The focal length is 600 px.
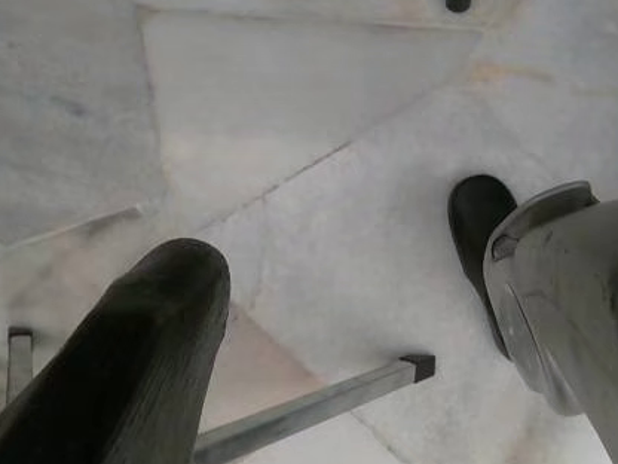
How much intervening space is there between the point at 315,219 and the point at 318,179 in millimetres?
40

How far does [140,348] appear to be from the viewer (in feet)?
0.227

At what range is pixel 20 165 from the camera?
24.97 inches

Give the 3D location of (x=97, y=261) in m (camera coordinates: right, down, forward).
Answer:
(-0.214, 0.030, 0.629)

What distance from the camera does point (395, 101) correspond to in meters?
0.570

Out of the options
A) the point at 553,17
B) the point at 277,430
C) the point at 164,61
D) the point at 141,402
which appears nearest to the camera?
the point at 141,402

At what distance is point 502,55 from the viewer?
54.8 cm

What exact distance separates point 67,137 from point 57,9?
0.407ft

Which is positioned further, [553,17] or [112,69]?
[112,69]

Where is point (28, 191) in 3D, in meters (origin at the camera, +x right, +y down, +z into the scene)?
(-0.282, -0.041, 0.635)

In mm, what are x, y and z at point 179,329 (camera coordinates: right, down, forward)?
(-16, 12, 78)

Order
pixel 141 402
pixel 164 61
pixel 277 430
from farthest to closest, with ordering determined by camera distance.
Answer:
pixel 164 61
pixel 277 430
pixel 141 402

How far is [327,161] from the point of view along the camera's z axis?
1.921ft

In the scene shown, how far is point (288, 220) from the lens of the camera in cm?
59.7

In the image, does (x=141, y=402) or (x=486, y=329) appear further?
(x=486, y=329)

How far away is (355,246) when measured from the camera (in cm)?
58.8

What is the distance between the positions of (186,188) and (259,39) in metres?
0.162

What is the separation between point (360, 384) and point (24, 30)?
47.6cm

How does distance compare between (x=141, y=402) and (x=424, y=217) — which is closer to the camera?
(x=141, y=402)

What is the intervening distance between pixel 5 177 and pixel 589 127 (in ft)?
1.911

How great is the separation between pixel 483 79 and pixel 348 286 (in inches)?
9.41

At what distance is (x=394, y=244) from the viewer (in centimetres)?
58.2

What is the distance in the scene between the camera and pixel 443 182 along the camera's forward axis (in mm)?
569
